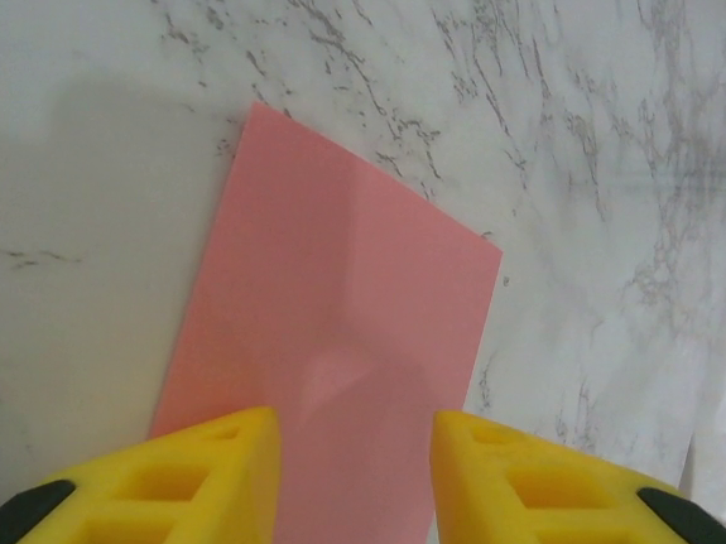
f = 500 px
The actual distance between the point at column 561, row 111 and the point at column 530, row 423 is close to 0.118 m.
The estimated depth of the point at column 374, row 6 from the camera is 0.101 m.
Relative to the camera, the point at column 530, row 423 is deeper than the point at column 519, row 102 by 0.045 m.
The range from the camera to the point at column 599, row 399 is 0.259 m.
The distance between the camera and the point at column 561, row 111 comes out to 0.172 m.
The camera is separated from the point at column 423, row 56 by 0.115 m.
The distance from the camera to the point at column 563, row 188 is 0.184 m.
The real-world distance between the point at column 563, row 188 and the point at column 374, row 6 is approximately 0.112 m.
